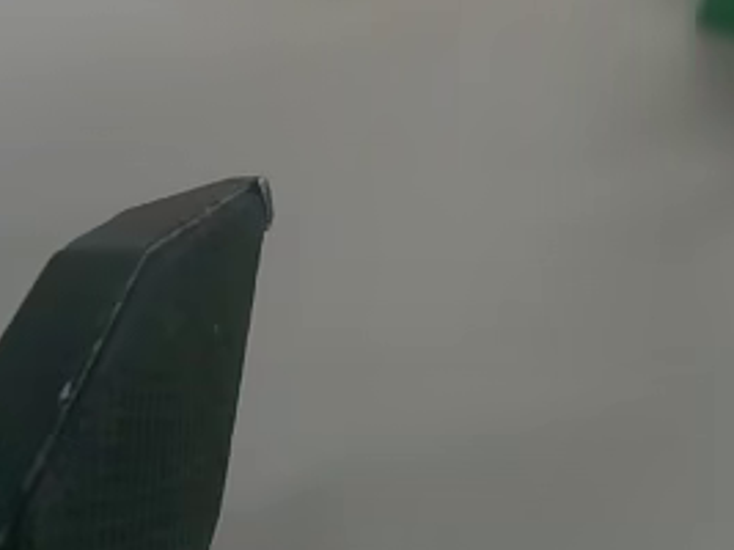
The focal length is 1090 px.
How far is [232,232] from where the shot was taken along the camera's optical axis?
0.09 meters

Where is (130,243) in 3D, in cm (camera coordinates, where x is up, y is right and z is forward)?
(0.2, -1.6, 7.7)

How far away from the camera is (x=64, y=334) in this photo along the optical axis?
0.07 meters

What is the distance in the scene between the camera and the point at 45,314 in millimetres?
72

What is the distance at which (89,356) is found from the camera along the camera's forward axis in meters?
0.07

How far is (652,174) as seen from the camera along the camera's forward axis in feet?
0.47

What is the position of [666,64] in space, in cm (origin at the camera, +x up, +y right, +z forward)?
(3.1, 4.4, 15.4)

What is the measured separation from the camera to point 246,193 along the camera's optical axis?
3.79 inches

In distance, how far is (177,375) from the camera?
8.0cm

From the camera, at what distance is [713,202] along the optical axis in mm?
142

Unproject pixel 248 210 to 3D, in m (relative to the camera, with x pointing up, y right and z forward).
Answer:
(0.006, -0.010, 0.097)

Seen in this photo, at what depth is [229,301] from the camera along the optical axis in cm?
9.1
